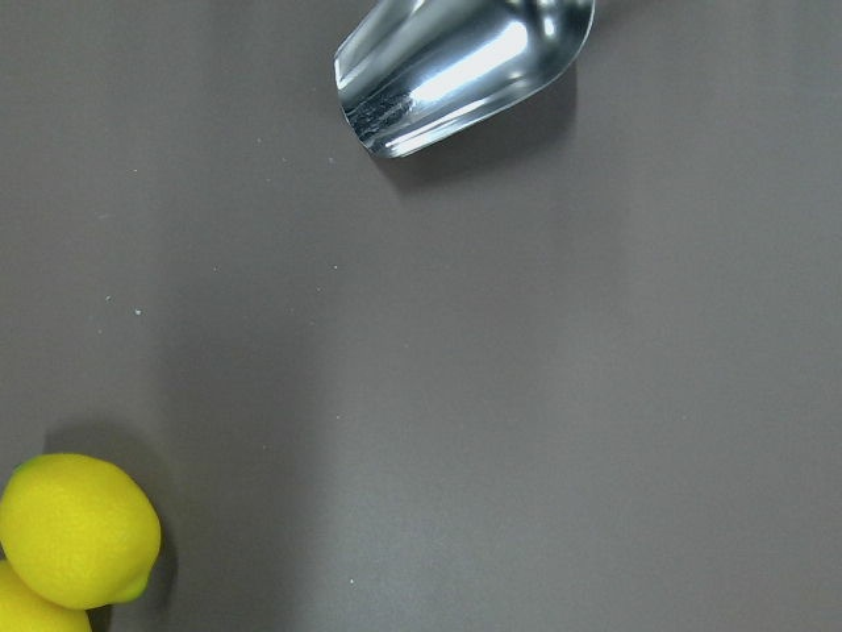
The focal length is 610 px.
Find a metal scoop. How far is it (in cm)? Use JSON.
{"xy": [461, 71], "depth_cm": 32.8}
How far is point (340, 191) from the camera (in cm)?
35.1
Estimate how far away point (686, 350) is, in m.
0.35
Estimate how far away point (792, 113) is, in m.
0.35
